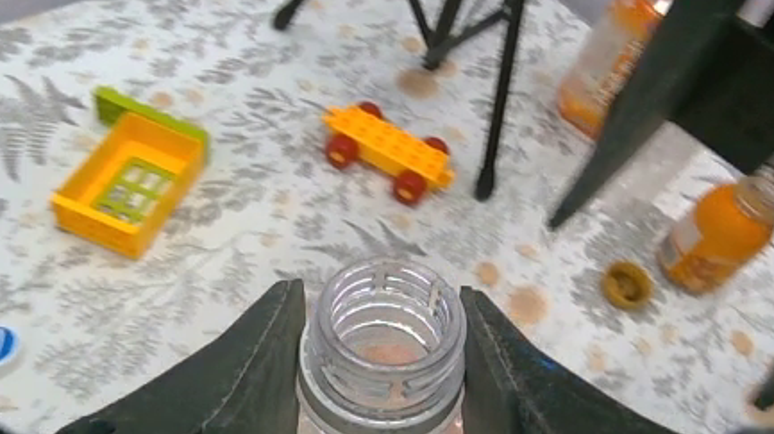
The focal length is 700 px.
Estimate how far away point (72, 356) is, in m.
0.45
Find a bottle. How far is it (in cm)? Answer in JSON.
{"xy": [731, 222], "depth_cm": 53.4}
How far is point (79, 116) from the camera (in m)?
0.56
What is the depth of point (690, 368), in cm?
54.7
